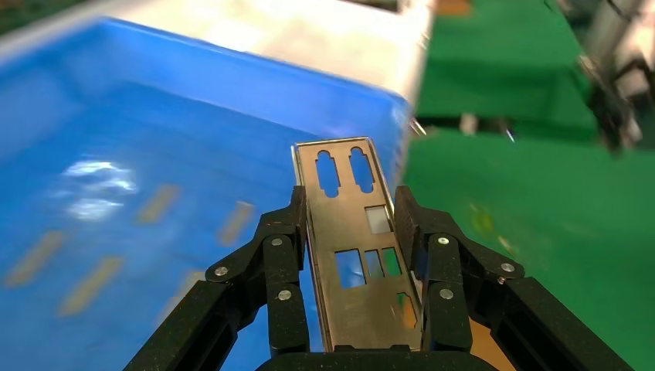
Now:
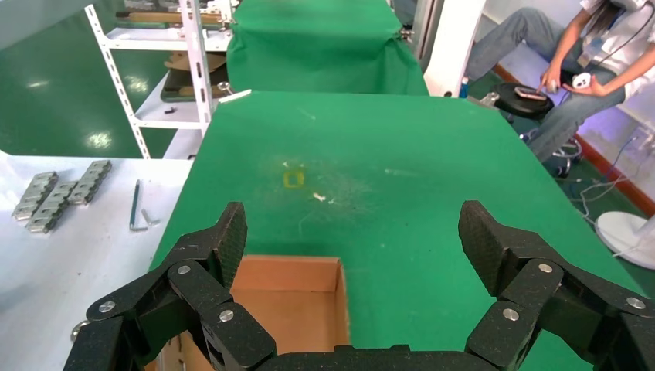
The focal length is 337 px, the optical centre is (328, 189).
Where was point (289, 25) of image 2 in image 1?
[463, 51]
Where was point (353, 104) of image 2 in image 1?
[532, 152]
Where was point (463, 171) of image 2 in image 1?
out of view
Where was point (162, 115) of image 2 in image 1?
hidden
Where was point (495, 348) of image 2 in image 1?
on the gripper
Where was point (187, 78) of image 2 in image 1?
hidden
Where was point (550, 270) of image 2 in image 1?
on the gripper
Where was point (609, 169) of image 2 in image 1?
out of view
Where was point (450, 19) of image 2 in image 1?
out of view
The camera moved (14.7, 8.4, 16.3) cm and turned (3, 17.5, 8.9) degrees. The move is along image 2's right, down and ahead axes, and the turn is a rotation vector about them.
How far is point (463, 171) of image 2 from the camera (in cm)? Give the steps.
Same point in image 1: out of view, so can't triangulate
Depth ≈ 56.2 cm
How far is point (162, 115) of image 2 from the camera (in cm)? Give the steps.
Same point in image 1: hidden, so can't triangulate
Depth ≈ 146.7 cm
